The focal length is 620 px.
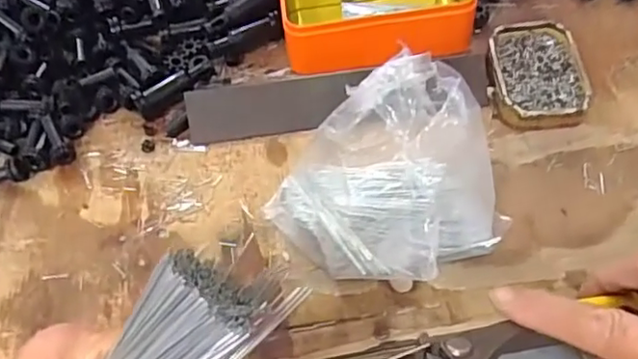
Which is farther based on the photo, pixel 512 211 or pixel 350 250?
pixel 512 211

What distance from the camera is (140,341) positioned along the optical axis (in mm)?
207

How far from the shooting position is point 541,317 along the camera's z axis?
0.252m

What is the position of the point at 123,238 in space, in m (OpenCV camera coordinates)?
(-0.132, 0.040, 0.416)

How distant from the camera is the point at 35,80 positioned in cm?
47.0

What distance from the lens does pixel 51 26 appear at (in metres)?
0.484

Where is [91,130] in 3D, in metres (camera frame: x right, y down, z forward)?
(-0.174, -0.037, 0.469)

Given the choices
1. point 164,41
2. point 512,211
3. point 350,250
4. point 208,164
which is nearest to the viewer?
point 350,250

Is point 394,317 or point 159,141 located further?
point 159,141

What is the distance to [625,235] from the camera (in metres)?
0.383

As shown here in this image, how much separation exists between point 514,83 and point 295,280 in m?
0.210

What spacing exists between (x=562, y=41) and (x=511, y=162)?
105 millimetres

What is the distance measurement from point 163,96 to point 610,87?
32.7 cm

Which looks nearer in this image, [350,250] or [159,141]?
[350,250]

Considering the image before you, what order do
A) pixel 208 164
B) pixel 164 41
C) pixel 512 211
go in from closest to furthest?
pixel 512 211, pixel 208 164, pixel 164 41

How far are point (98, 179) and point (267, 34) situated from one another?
0.174m

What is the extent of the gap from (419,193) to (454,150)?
4.9 cm

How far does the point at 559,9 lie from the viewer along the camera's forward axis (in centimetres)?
48.8

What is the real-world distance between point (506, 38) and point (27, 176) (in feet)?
1.201

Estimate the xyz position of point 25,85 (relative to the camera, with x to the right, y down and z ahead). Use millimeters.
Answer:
(-223, -71, 468)

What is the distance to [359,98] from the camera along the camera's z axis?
362 millimetres

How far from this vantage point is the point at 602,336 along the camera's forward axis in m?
0.233

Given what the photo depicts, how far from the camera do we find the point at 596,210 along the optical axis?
396 mm
